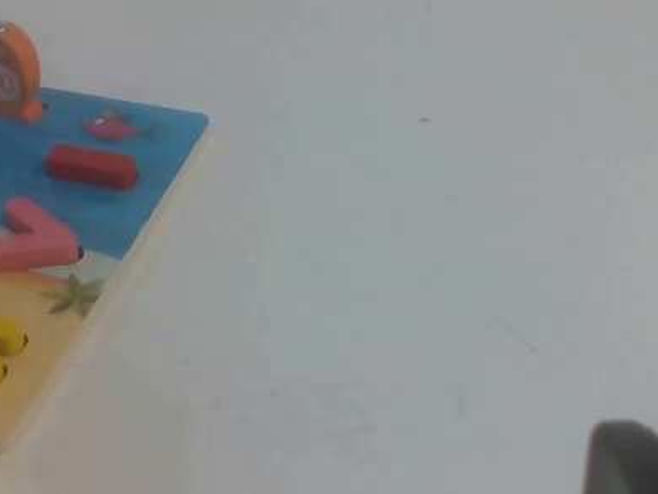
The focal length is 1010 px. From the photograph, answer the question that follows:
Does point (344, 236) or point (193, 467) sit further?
point (344, 236)

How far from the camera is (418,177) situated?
0.392 meters

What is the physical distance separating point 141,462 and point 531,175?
0.640 ft

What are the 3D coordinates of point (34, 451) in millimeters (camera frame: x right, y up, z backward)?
(-82, -57, -278)

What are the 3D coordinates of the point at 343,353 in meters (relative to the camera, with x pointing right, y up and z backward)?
(0.004, -0.033, -0.314)

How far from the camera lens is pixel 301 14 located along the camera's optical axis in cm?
50.1

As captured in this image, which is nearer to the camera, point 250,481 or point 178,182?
point 250,481

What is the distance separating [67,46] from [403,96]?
0.517ft

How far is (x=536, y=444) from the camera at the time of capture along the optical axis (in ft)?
0.943

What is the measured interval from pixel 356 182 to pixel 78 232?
107 mm

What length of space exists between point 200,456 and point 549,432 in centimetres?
9.9

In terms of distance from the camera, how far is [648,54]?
476 millimetres

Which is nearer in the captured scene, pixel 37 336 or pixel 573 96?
pixel 37 336

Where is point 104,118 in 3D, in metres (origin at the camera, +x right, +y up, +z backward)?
(-0.091, 0.052, -0.411)

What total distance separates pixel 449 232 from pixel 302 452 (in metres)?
0.115

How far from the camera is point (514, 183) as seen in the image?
39.0cm

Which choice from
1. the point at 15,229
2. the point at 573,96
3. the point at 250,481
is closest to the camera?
the point at 250,481

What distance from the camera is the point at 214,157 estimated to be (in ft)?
1.309

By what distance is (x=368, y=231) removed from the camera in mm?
364

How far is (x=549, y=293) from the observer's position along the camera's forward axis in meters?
0.340

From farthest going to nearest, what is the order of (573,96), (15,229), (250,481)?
(573,96)
(15,229)
(250,481)

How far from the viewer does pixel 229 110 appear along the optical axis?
428mm

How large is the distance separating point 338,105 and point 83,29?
0.137 metres
